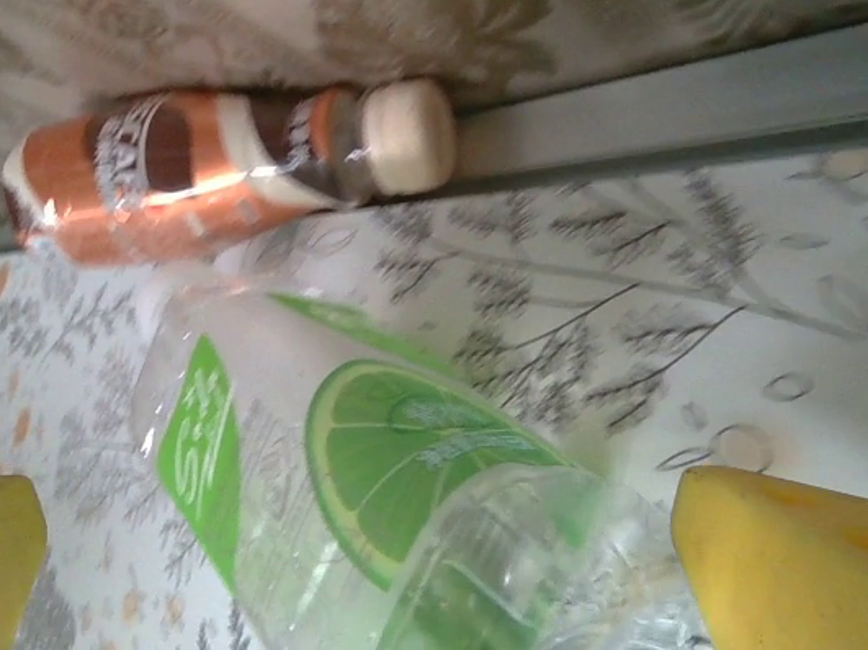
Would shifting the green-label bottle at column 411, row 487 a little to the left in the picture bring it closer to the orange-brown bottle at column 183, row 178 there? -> yes
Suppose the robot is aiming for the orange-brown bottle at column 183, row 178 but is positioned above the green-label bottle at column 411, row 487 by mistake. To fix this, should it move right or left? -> left
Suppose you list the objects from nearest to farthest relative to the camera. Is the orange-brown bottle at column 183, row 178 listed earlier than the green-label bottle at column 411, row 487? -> no
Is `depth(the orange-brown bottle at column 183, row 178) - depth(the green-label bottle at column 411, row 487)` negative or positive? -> positive
